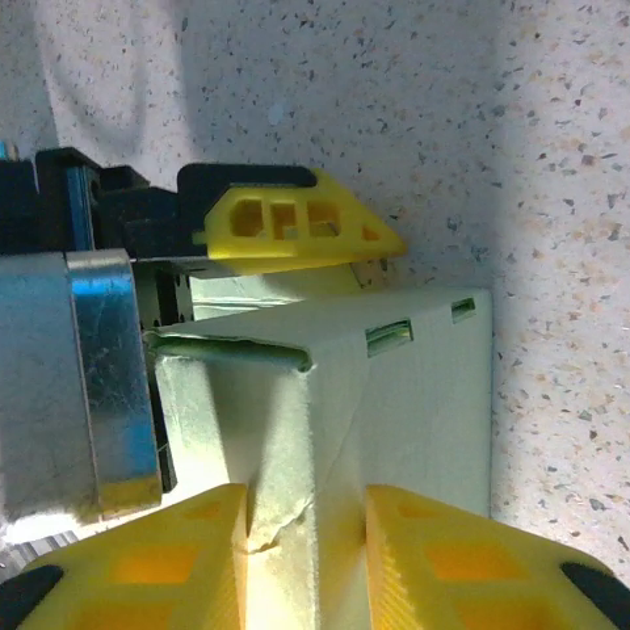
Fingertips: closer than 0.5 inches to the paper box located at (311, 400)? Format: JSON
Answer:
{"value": false}
